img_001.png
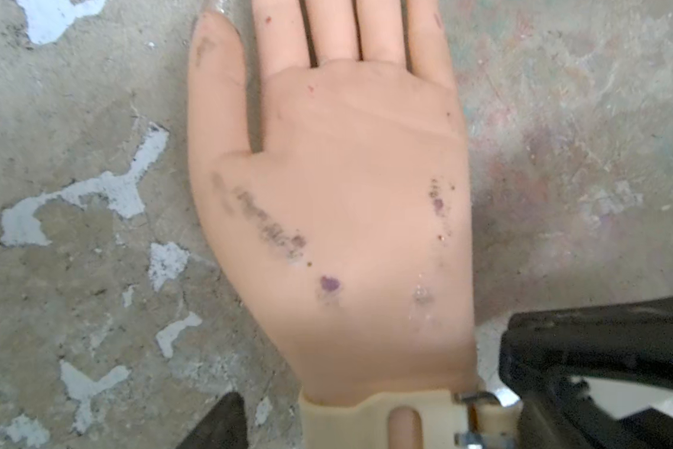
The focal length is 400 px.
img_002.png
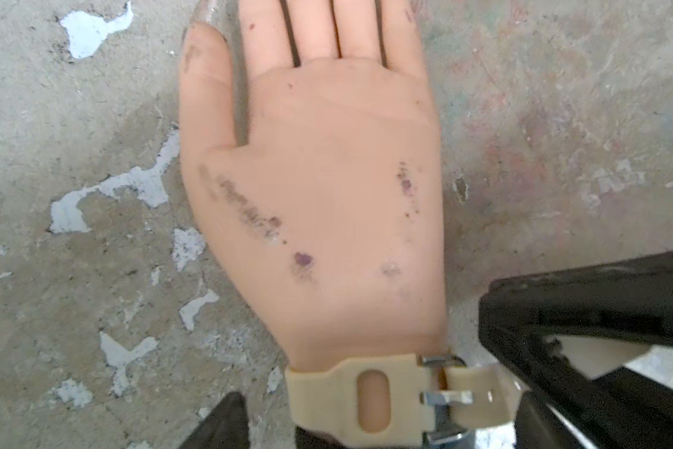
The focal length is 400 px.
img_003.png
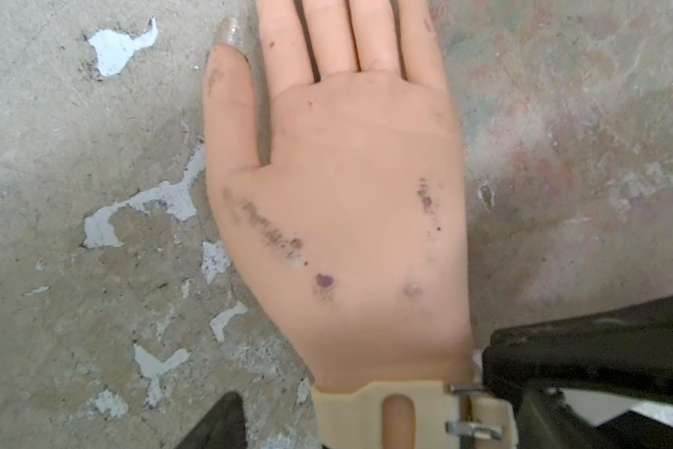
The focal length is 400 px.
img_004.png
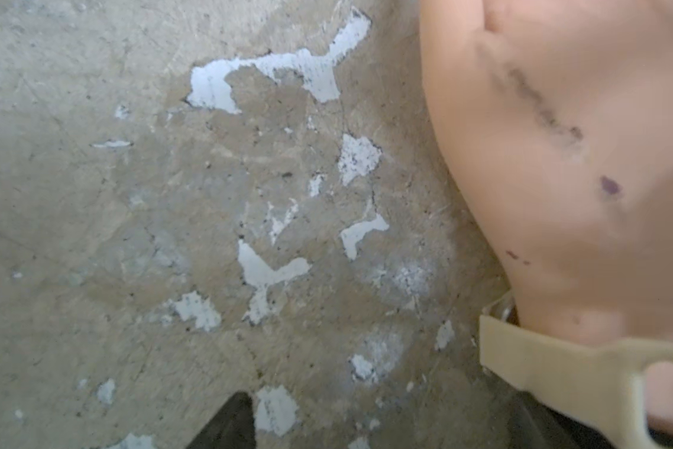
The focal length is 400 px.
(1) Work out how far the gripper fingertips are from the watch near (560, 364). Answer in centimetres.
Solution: roughly 4.2cm
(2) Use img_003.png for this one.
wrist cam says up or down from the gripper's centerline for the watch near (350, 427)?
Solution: down
